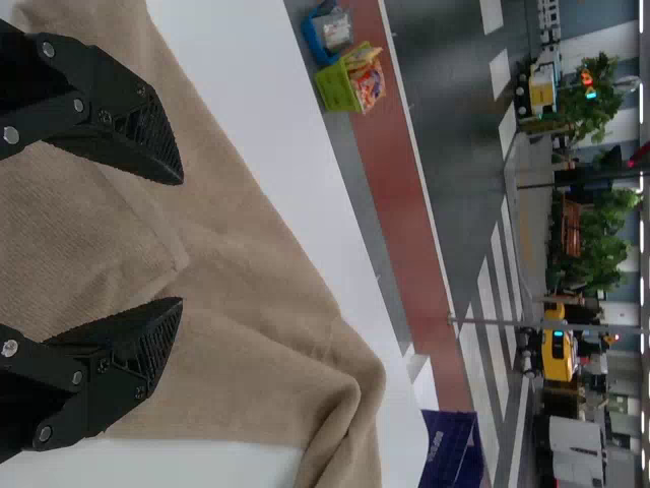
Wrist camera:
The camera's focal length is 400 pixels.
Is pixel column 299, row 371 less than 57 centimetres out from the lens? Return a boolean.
true
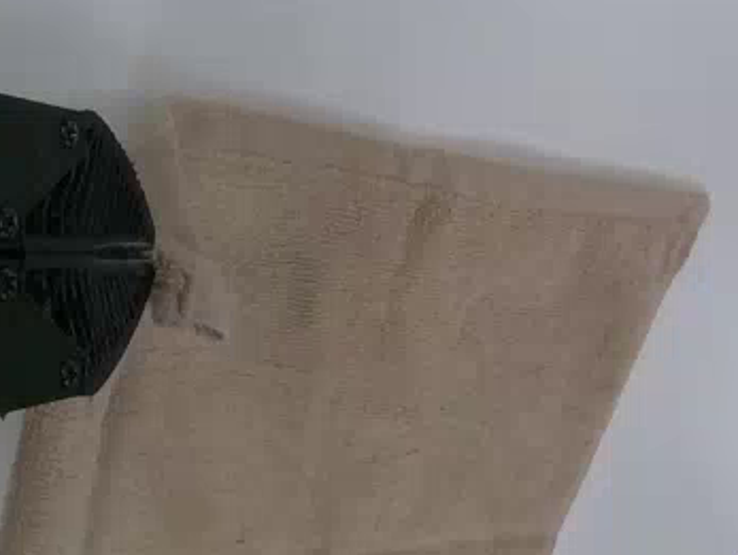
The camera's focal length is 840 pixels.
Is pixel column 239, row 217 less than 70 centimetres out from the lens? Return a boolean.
true
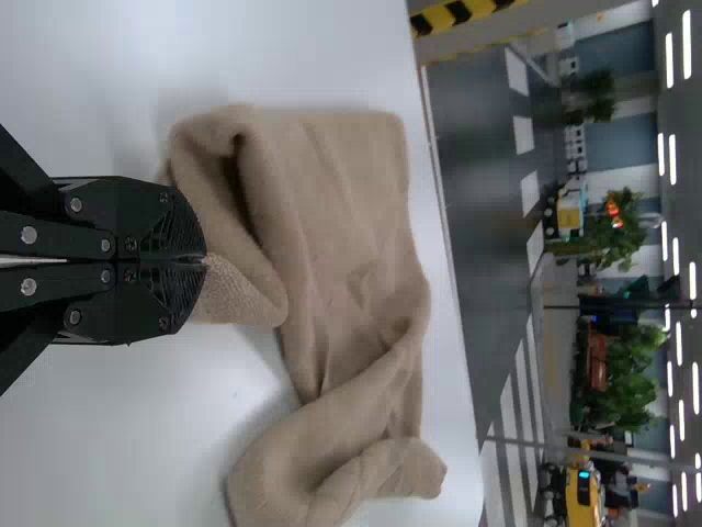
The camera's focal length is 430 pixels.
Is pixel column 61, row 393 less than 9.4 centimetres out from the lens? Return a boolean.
false
